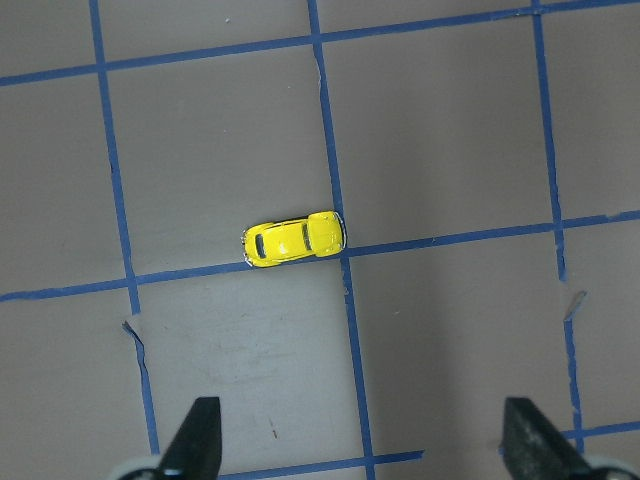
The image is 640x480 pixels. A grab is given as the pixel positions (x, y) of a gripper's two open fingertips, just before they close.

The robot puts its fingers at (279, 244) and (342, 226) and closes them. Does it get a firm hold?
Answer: No

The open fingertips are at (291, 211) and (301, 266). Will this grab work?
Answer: Yes

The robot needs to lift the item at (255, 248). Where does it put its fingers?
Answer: [[289, 211], [299, 267]]

